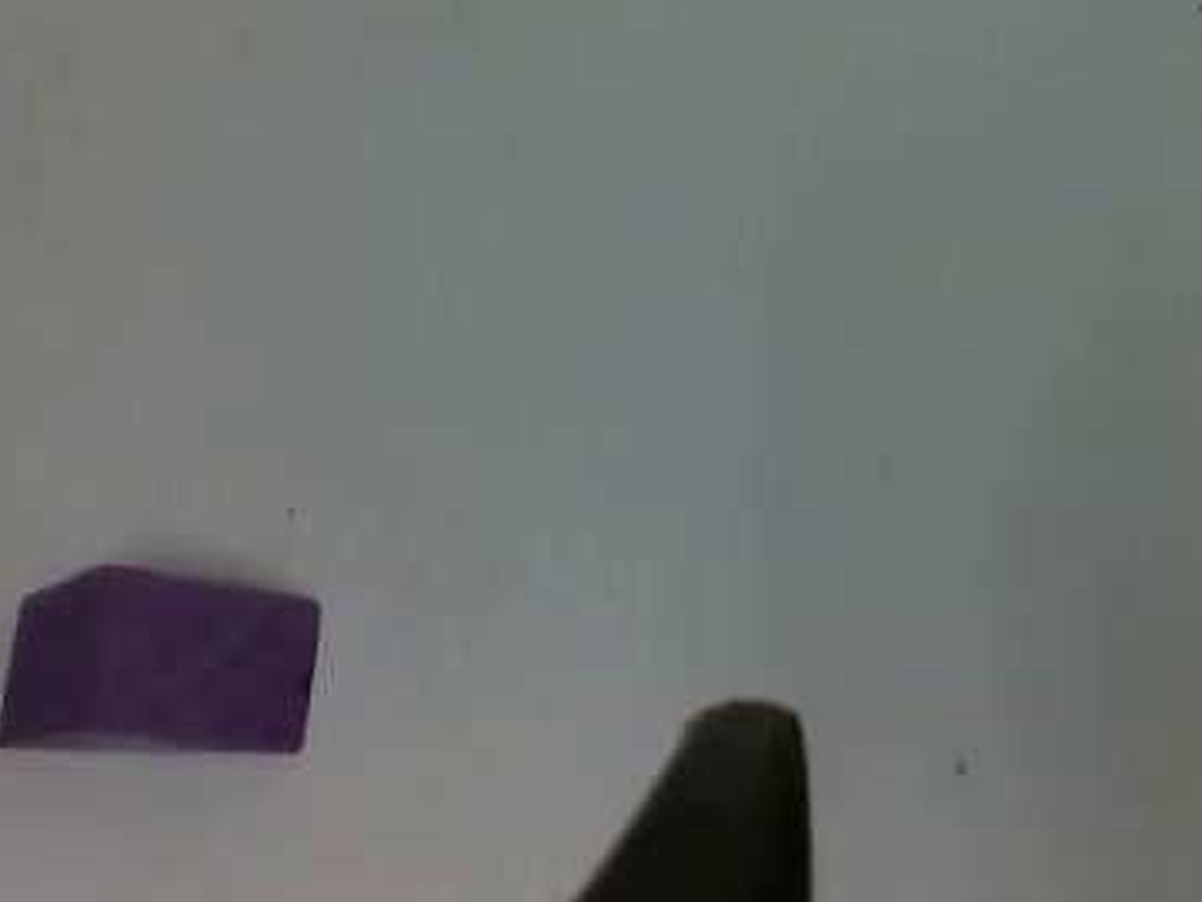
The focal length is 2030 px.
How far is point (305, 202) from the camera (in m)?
0.43
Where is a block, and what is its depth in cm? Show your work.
Location: (158, 659)
Edge pixels: (13, 656), (316, 662)
Apparent size = sqrt((316 - 13)**2 + (662 - 656)**2) = 303 px
Physical size ~ 5.7 cm
Distance = focal length * physical size / apparent size = 2030 * 5.7 / 303 = 38.2 cm
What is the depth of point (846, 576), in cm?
39.4
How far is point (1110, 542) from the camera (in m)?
0.40
